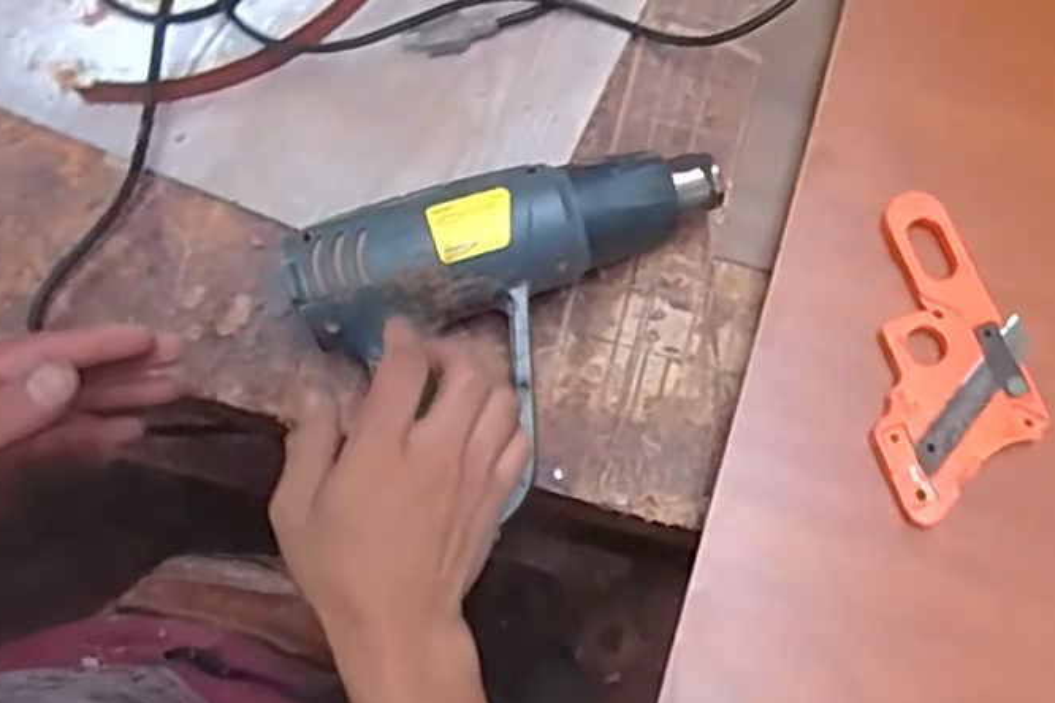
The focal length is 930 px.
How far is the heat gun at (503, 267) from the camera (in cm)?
53.6
